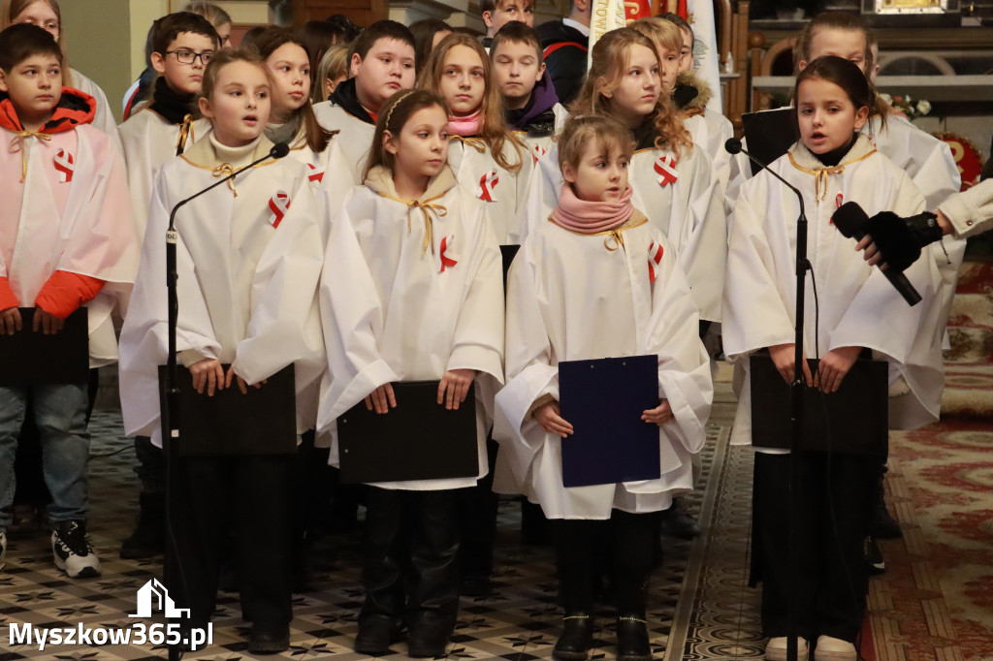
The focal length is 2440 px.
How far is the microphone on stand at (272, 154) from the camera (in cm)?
656.1
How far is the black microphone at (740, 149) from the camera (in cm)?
636.4
